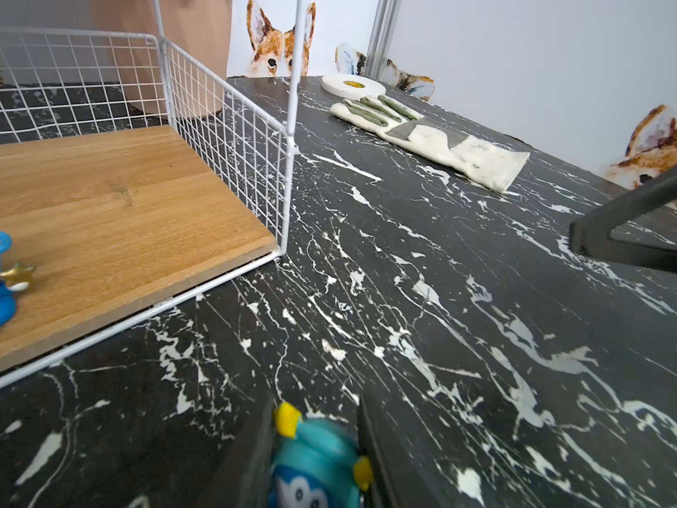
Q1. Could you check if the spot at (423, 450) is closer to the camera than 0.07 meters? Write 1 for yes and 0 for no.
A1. 0

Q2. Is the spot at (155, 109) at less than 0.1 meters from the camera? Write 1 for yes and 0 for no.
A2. 0

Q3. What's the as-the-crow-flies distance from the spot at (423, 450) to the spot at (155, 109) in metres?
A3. It comes to 0.337 meters.

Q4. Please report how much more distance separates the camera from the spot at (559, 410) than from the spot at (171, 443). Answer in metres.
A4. Estimated 0.050 meters.

